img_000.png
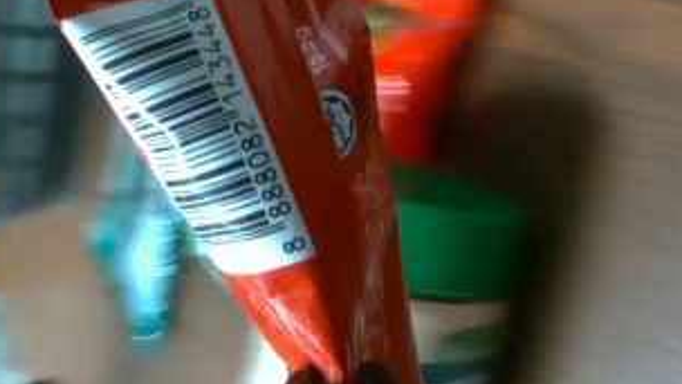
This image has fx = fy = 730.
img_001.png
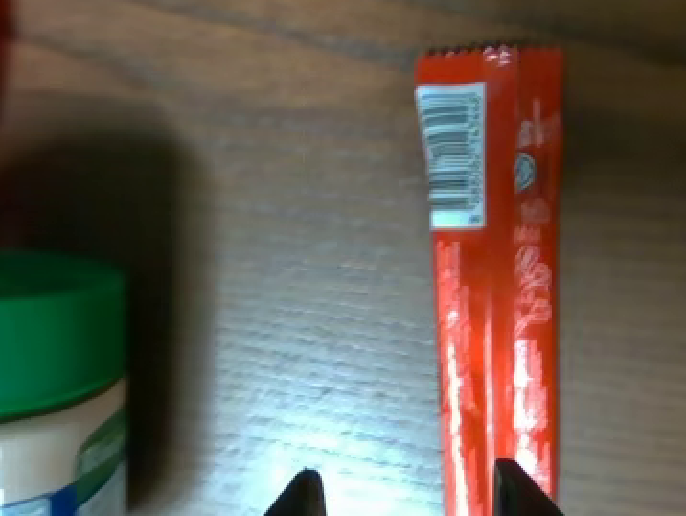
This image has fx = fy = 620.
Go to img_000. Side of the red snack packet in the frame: left.
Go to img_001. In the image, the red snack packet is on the right.
